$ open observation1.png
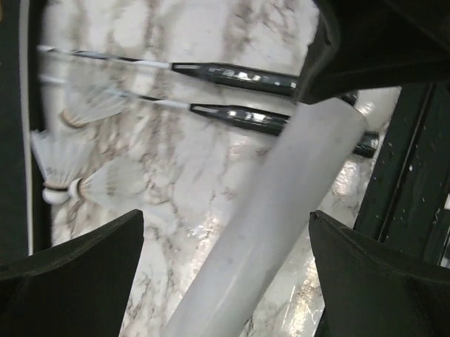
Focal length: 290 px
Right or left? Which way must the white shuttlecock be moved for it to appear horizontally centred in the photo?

Right

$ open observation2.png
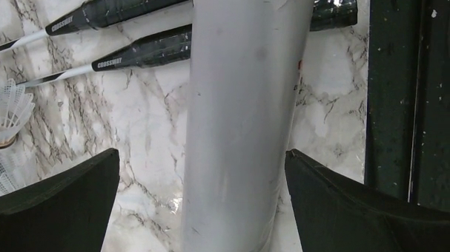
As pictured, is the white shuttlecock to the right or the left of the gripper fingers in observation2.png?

Left

